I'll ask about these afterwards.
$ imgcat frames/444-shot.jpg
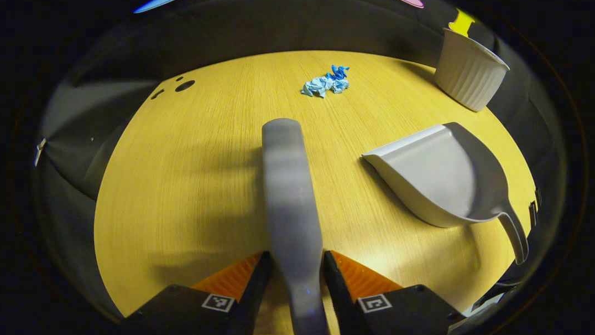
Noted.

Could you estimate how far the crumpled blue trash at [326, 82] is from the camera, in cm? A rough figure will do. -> 26 cm
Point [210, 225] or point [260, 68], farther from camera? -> point [260, 68]
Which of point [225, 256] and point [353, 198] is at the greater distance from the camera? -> point [353, 198]
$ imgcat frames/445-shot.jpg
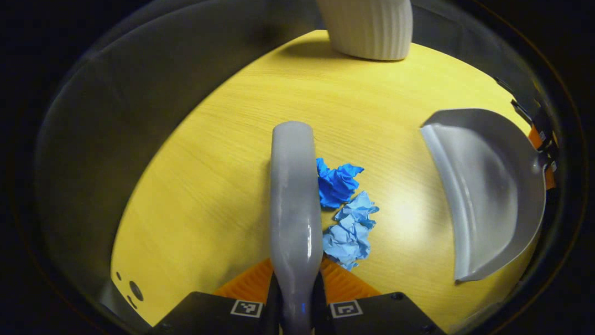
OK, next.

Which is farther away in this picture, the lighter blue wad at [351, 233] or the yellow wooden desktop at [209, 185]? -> the yellow wooden desktop
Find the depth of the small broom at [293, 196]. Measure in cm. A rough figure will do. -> 12 cm
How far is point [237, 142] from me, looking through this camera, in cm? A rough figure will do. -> 21 cm
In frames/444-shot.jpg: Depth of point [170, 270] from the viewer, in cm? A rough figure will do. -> 12 cm
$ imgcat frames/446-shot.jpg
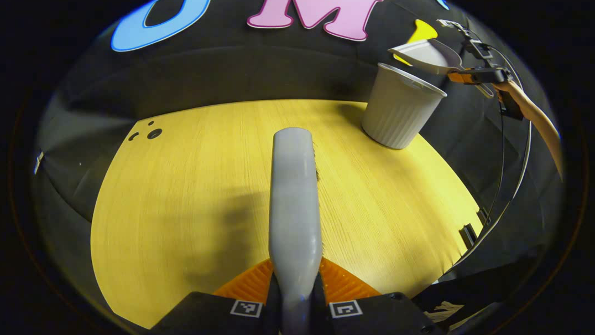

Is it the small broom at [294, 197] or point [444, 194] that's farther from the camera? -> point [444, 194]
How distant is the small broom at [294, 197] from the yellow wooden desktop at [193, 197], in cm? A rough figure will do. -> 28 cm
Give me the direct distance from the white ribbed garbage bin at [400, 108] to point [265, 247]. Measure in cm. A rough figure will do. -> 48 cm
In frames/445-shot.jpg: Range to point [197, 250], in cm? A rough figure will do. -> 15 cm
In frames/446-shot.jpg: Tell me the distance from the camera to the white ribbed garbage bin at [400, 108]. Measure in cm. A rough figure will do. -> 39 cm
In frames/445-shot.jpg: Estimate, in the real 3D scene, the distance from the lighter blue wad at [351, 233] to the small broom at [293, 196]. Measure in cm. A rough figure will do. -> 6 cm
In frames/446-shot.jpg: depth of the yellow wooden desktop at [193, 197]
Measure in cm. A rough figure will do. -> 30 cm
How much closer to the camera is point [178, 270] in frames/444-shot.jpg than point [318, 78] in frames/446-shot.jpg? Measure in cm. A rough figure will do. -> 42 cm
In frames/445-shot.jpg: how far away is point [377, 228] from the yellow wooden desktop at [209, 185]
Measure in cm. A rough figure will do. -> 19 cm
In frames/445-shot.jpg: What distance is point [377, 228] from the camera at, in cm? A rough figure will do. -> 14 cm
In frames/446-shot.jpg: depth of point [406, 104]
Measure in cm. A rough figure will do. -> 38 cm
